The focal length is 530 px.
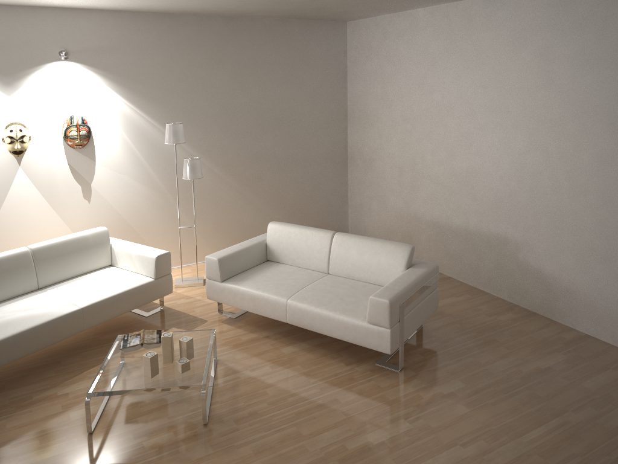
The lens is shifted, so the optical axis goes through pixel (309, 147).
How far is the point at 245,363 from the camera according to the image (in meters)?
3.90

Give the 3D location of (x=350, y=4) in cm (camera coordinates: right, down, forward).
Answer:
(42, -141, 523)

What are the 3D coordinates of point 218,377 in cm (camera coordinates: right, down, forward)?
(-64, 162, 371)

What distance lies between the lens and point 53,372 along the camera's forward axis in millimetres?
3823

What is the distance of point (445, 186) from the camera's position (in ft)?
18.0

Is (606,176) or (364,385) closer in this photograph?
(364,385)

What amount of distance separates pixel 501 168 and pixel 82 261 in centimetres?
386

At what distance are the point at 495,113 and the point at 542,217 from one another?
101 centimetres

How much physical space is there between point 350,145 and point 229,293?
9.99ft

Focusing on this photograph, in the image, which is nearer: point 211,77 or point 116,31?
point 116,31

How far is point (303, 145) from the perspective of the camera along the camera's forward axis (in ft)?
21.7

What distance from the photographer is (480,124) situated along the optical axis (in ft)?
16.5

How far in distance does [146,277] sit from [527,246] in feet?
11.0

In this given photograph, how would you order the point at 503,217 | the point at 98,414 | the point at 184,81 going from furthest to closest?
the point at 184,81 > the point at 503,217 > the point at 98,414

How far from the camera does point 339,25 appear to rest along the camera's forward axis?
22.1 feet

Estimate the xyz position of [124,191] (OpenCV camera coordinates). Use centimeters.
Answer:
(-195, 46, 558)

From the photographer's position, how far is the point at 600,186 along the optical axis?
13.3ft

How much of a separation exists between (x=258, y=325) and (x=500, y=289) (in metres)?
2.29

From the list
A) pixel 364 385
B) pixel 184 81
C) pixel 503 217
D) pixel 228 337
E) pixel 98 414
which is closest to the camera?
pixel 98 414

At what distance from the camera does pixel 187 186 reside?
19.4 ft

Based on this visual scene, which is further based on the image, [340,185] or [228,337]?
[340,185]

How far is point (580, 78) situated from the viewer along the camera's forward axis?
4136 mm

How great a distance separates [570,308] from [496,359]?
3.07 feet
